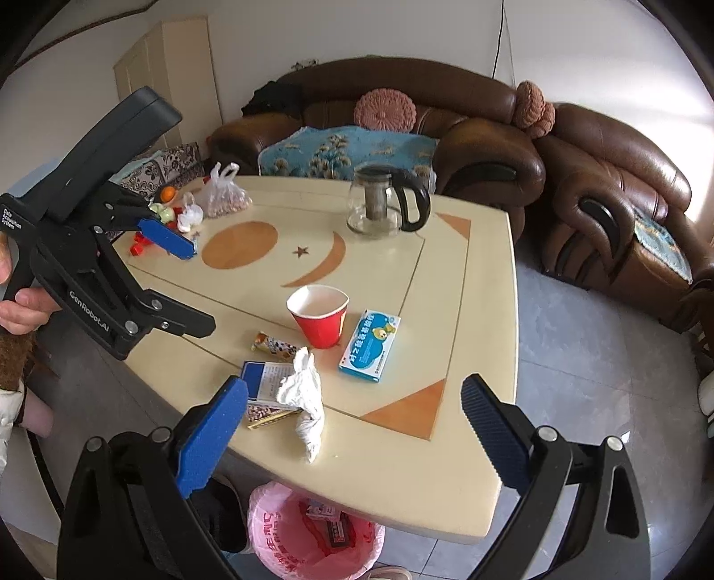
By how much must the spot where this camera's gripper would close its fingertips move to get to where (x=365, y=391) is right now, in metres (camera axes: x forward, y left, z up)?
(0.241, -0.016, -0.089)

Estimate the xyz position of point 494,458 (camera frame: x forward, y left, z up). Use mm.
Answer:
(79, -52, -58)

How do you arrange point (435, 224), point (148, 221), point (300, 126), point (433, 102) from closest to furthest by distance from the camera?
point (148, 221)
point (435, 224)
point (433, 102)
point (300, 126)

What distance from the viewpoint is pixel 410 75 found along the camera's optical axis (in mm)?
1194

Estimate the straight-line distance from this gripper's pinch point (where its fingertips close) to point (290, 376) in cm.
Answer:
21.9

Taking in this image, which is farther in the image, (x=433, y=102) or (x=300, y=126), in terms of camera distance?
(x=300, y=126)

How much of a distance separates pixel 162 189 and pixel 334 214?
764mm

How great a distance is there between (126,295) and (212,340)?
0.368m

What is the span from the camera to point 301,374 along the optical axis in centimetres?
33.6

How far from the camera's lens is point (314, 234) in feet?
2.057

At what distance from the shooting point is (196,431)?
7.2 cm

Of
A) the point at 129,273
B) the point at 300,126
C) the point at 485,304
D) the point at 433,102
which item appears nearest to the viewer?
the point at 129,273

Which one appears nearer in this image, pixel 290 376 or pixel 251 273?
pixel 290 376

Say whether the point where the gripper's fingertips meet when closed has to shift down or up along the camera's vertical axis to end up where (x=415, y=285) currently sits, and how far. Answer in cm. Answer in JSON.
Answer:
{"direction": "up", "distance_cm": 6.6}

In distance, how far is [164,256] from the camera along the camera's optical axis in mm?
623

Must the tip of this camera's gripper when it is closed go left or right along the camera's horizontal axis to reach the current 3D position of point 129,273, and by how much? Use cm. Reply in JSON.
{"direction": "left", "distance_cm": 12.0}

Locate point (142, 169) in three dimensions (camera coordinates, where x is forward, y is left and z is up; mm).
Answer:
(1309, 1454, 909)

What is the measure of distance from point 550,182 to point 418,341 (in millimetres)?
1143

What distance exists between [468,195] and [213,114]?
2.615m

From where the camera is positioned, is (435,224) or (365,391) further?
(435,224)

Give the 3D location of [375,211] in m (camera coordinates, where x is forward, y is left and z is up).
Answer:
(0.574, -0.049, 0.196)

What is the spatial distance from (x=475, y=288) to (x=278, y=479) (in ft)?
1.524

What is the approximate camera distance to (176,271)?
22.51 inches

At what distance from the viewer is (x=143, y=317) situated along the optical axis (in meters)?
0.104

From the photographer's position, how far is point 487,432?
87 millimetres

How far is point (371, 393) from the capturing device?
36.7 cm

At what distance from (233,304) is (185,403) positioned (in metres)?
0.210
